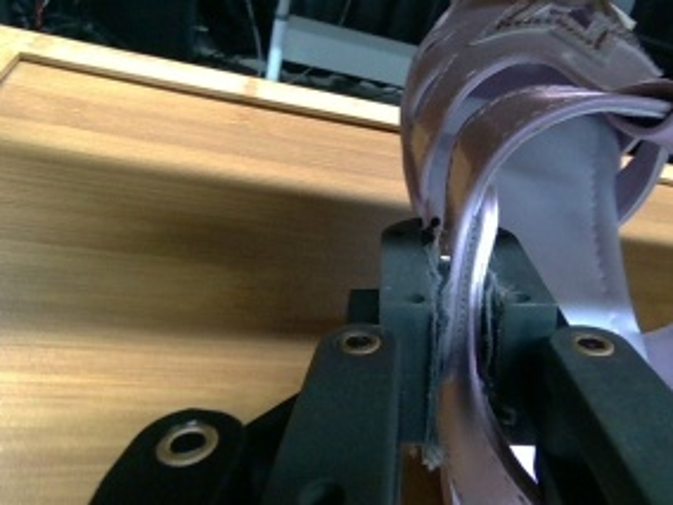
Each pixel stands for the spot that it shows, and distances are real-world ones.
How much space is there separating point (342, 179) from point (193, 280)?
8.2 centimetres

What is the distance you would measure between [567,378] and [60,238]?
0.144 m

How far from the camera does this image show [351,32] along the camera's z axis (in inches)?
67.60

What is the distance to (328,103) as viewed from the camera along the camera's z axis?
25.3 centimetres

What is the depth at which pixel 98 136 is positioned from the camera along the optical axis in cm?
19.6

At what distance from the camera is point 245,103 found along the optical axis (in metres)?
0.239

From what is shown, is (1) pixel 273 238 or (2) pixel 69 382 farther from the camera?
(1) pixel 273 238

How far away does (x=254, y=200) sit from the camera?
0.624ft

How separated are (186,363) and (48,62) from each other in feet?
0.517

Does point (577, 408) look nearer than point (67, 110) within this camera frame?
Yes

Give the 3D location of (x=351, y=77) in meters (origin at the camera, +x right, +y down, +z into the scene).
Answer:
(0.058, -0.619, 1.804)

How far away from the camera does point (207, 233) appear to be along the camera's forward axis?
0.565 ft

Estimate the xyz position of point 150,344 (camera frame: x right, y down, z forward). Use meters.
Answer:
(-0.046, 0.023, 0.138)

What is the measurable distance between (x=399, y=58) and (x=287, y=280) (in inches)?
67.35

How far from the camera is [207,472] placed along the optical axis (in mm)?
56

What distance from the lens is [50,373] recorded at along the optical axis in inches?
4.99

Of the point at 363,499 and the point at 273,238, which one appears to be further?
the point at 273,238

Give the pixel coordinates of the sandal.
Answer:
[562, 181]

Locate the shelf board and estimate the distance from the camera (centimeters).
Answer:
(114, 240), 16.1 centimeters
